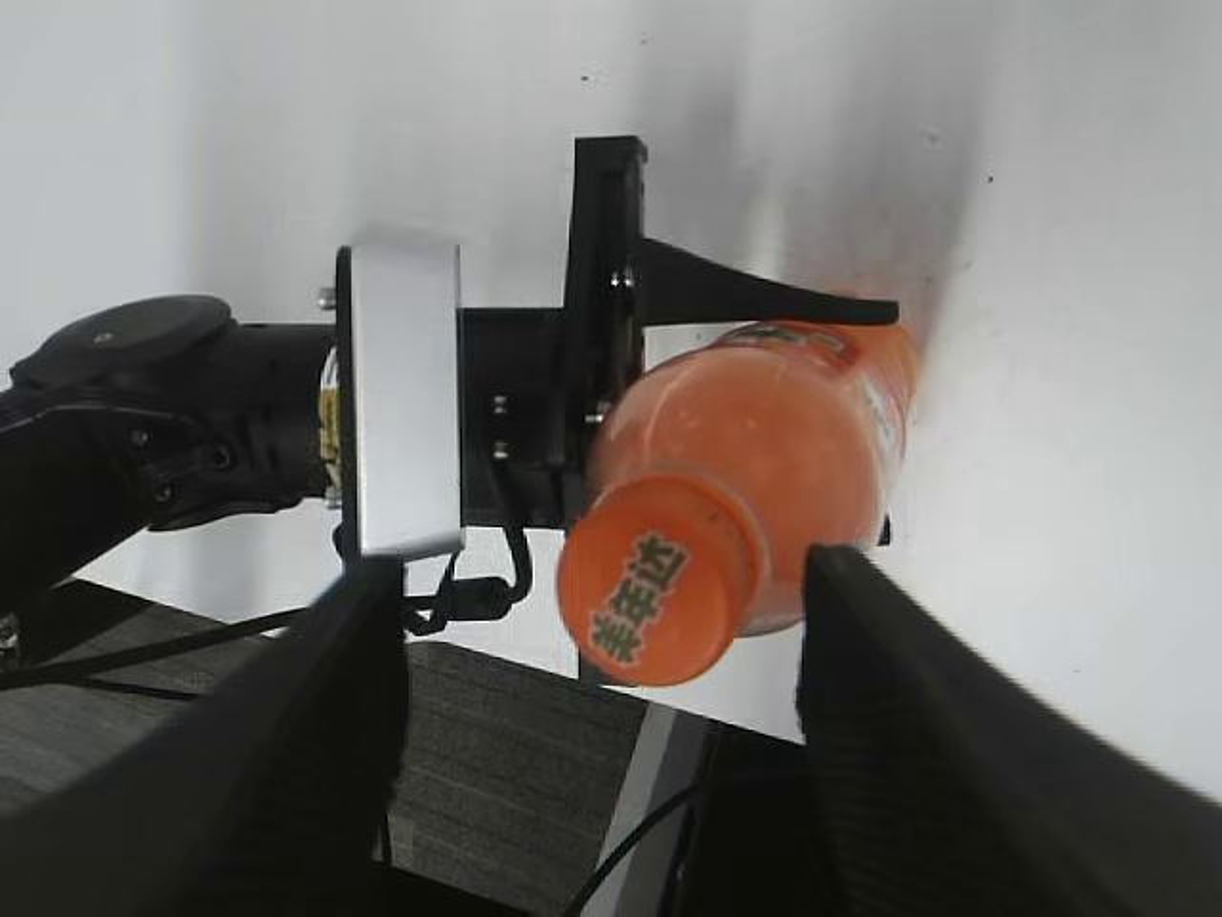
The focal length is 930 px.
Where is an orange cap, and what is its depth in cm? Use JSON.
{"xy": [663, 562], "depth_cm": 13.8}
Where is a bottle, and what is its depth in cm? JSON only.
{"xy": [749, 453], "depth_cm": 16.7}
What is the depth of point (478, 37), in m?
0.396
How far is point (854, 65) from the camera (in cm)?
34.0
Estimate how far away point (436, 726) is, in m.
1.514
